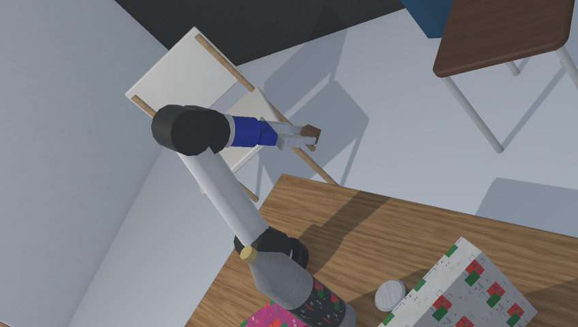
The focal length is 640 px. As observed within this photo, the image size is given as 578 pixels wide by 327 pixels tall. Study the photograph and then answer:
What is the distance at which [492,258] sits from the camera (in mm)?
1238

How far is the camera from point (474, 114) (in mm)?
2216

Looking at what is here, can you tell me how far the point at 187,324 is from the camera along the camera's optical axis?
5.706 ft

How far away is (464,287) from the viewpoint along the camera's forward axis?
1.012 metres

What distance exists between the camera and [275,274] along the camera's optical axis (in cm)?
122.8

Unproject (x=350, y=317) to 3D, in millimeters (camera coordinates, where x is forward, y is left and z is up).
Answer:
(1353, -130, -325)

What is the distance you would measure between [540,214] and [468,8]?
28.97 inches

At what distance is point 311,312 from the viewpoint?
4.227 feet

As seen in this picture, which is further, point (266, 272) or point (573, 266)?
point (266, 272)

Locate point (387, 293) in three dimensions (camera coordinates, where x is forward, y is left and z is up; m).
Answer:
(1.192, -0.184, -0.242)

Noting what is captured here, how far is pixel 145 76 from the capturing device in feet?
8.882

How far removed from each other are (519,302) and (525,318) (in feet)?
0.144

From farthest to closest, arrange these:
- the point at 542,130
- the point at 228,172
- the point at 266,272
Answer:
1. the point at 542,130
2. the point at 228,172
3. the point at 266,272

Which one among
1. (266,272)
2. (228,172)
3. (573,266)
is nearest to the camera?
(573,266)

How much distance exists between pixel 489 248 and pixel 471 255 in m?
0.273

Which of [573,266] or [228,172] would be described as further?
[228,172]

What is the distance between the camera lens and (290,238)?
5.297 ft

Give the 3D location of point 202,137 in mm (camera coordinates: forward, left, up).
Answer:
(1354, 184, 56)

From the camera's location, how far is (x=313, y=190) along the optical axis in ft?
5.680

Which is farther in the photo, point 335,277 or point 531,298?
point 335,277

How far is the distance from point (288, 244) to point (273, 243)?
4.4cm

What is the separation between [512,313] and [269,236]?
59.7 cm

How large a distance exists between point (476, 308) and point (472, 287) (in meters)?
0.047
